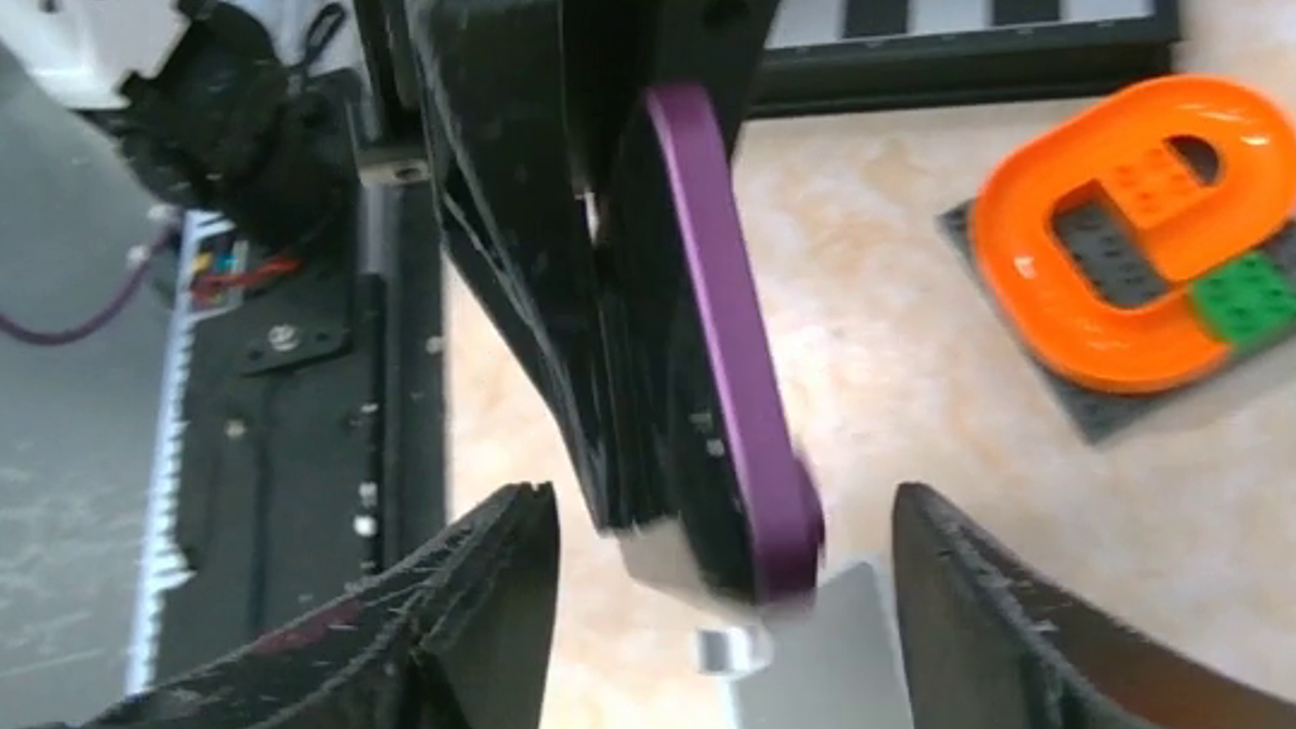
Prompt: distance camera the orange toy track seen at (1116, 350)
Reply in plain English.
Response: Its depth is about 0.425 m.

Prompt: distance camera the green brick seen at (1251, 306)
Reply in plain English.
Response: Its depth is about 0.411 m.

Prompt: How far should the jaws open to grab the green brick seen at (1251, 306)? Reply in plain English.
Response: I'd say 0.037 m.

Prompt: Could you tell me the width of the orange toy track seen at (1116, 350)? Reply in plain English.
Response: 0.103 m or so.

